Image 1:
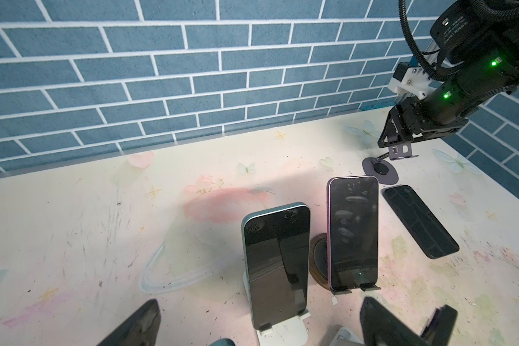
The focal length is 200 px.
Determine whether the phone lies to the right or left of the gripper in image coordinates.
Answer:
right
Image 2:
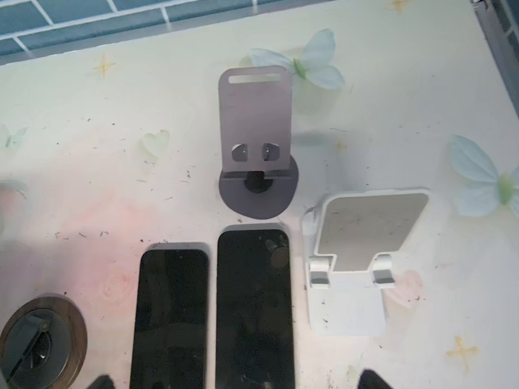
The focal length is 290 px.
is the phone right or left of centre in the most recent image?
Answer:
left
